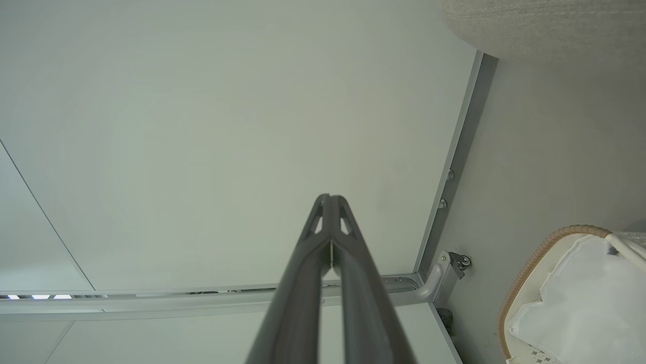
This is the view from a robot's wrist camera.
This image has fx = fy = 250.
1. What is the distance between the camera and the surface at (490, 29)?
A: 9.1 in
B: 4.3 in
A
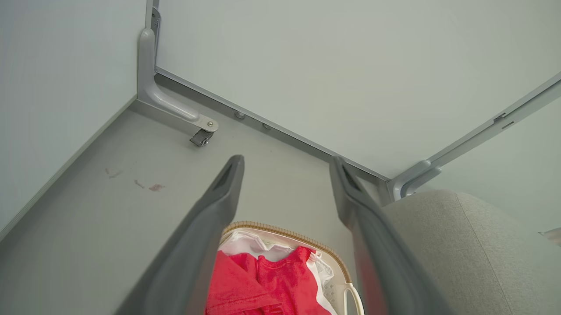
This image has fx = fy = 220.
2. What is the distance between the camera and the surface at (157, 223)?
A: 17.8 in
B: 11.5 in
A
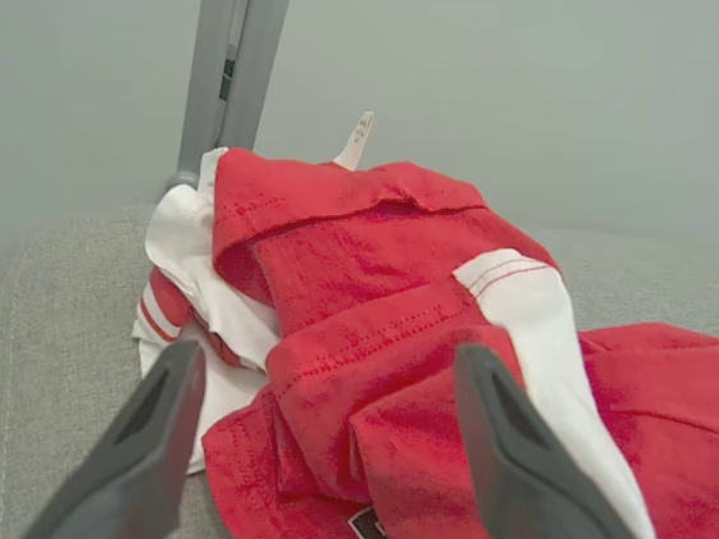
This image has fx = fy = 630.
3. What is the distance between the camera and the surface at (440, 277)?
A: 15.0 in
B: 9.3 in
B
